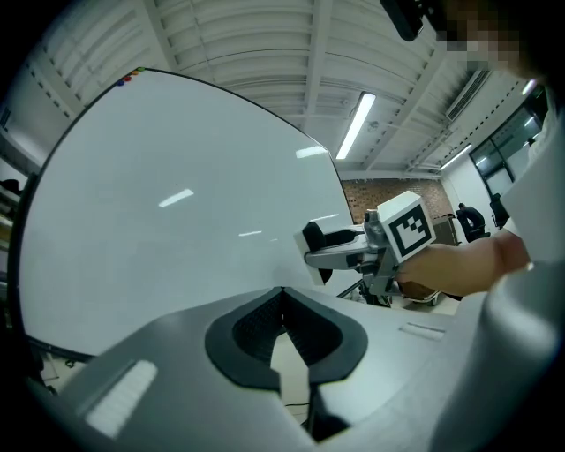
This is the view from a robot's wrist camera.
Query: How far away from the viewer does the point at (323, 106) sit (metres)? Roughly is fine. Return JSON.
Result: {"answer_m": 1.75}
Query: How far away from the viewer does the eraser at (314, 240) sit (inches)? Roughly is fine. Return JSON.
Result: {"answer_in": 8}
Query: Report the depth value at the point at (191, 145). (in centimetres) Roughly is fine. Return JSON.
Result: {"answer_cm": 28}
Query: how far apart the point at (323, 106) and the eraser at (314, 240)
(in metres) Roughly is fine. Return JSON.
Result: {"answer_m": 2.61}
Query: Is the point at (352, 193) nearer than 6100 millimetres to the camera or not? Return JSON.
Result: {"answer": true}
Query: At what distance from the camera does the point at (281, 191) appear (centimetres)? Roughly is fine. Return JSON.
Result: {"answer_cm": 44}
